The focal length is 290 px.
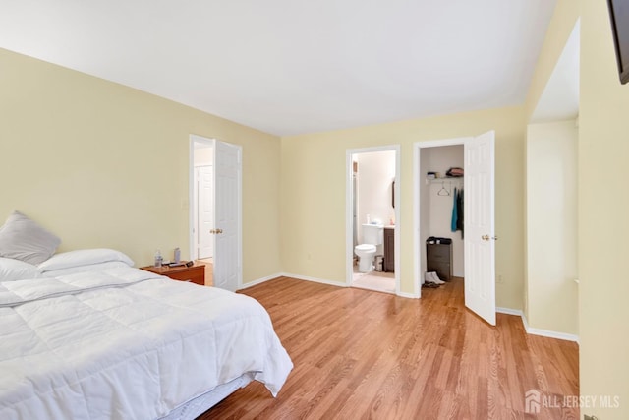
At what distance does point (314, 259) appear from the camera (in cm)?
511

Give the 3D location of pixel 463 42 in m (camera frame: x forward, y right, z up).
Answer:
(2.25, 1.16, 1.30)

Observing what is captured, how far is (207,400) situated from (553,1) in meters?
3.17

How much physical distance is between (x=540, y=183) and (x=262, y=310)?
3018 millimetres

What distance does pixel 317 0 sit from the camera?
1791 mm

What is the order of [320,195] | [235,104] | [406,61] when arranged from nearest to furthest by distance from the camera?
[406,61] < [235,104] < [320,195]

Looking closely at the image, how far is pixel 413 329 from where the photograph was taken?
3137 mm

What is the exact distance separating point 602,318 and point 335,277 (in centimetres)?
397

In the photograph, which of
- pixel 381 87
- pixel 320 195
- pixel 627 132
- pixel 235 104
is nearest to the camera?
pixel 627 132

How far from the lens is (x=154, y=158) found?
3428 millimetres

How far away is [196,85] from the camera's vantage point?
307 centimetres

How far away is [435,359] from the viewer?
2506 mm

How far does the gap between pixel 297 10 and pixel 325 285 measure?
3943 millimetres

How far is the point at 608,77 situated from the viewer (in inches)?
38.7

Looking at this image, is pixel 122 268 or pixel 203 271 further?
pixel 203 271

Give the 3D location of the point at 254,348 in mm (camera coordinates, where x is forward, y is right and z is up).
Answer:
(1767, -370, -849)

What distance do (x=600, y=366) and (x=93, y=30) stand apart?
3.49 meters

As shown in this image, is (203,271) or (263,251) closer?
(203,271)

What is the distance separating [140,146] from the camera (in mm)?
3291

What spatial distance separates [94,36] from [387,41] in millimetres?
2264

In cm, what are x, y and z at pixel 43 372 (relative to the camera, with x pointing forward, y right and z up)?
(105, -99, -59)

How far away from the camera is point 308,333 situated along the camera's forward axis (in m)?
3.02

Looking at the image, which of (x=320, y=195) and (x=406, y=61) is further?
(x=320, y=195)
